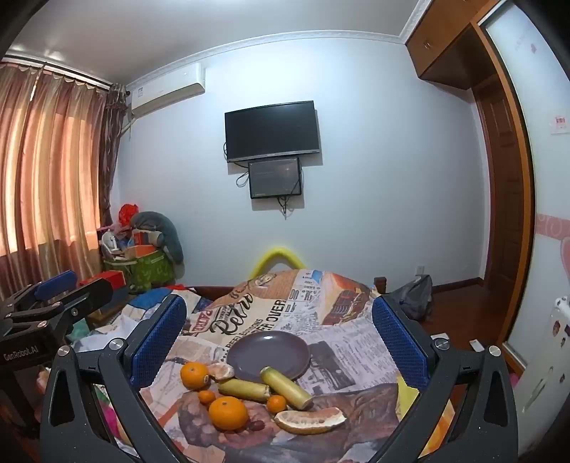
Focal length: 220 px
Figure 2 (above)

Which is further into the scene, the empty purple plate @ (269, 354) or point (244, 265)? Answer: Point (244, 265).
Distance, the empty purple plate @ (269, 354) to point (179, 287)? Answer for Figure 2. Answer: About 973mm.
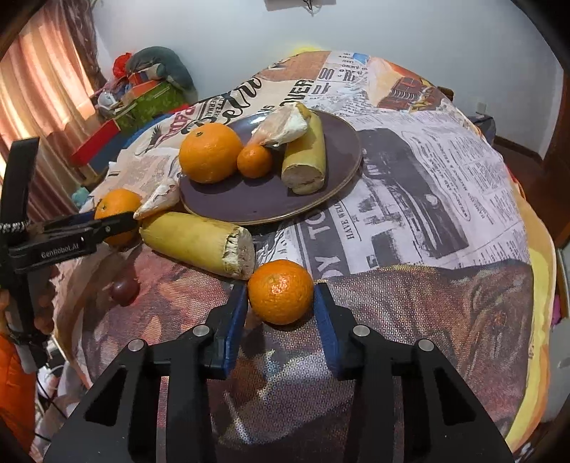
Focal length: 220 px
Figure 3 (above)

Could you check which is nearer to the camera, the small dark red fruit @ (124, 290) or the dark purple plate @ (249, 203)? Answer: The small dark red fruit.
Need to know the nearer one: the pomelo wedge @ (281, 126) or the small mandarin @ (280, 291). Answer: The small mandarin.
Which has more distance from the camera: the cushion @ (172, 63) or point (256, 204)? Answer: The cushion @ (172, 63).
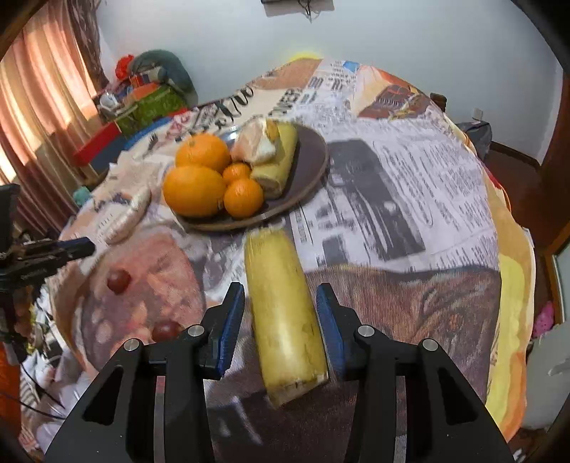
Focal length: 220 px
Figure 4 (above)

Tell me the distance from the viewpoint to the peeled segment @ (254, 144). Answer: About 198mm.
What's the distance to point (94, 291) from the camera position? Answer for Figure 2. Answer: About 102mm.
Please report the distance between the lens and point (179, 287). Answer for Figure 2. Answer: About 1249mm.
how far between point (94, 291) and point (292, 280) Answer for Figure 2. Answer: About 837mm.
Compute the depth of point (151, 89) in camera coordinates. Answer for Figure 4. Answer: About 1131mm.
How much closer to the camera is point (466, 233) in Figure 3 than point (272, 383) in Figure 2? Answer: 215mm.
